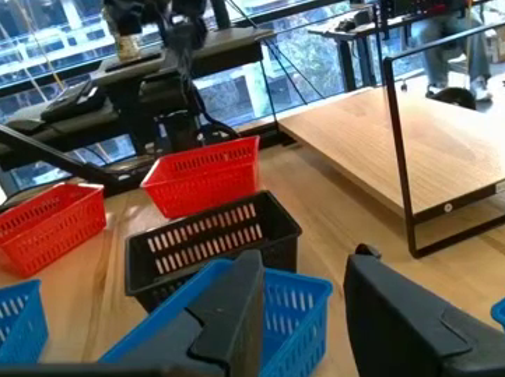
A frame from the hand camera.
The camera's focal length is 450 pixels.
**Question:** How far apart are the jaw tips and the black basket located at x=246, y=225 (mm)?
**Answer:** approx 371 mm

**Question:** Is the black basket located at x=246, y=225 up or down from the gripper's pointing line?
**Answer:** down

